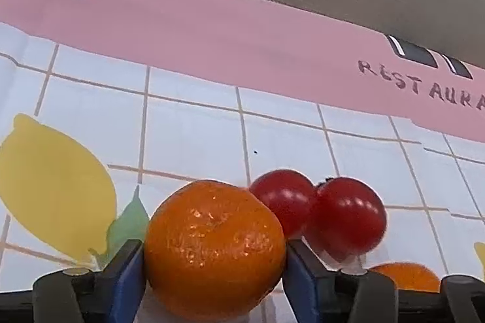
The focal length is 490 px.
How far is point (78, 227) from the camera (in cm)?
17.5
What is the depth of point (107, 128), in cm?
21.5
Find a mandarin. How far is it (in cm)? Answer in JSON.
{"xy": [215, 246], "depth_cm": 13.1}
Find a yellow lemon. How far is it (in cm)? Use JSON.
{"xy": [51, 184], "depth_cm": 18.3}
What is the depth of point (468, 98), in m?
0.350
